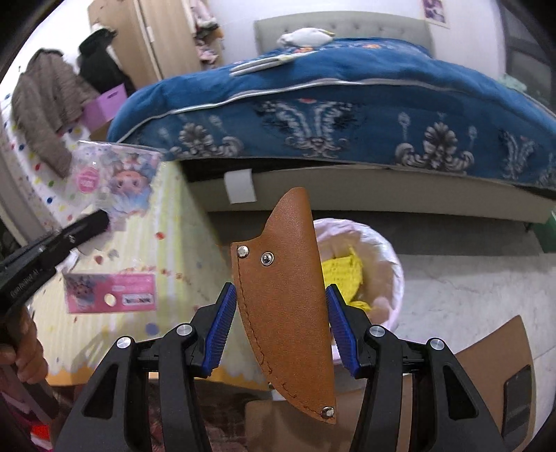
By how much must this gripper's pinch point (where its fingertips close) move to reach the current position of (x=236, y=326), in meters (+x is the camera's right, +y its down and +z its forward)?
(-0.084, 0.129, 0.238)

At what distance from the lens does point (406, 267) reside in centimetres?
60.0

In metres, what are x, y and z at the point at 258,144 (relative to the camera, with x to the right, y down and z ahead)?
(-0.052, -0.217, 0.471)

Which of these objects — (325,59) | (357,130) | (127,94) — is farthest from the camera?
(127,94)

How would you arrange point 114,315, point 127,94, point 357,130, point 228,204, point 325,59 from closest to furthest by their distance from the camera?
point 114,315, point 325,59, point 357,130, point 228,204, point 127,94

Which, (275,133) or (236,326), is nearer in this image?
(236,326)

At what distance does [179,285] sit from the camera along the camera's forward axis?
251mm

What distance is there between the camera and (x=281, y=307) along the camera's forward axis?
0.366 feet

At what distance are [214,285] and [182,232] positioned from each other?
0.121 metres

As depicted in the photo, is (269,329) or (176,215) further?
(176,215)

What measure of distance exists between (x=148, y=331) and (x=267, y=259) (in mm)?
161

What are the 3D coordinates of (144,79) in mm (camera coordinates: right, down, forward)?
(-1005, -1158, 1018)

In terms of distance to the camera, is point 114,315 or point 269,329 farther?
point 114,315

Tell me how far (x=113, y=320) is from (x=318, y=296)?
0.224m

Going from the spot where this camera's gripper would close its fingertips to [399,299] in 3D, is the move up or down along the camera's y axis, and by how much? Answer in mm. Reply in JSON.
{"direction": "down", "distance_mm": 59}

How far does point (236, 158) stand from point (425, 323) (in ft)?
2.273

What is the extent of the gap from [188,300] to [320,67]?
1.497 ft

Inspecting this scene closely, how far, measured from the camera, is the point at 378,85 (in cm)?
30.4

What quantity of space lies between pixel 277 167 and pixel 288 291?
0.482 metres

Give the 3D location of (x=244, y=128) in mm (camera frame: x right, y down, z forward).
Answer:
(-82, -245, 438)

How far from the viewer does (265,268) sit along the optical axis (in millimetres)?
122

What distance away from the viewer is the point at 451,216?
2.197ft

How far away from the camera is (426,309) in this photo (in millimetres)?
495

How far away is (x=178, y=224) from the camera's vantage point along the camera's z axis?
1.149 feet

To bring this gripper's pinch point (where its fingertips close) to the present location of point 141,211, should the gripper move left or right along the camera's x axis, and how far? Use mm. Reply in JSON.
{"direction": "left", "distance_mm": 120}

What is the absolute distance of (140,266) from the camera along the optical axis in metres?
0.231

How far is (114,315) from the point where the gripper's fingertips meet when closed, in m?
0.201
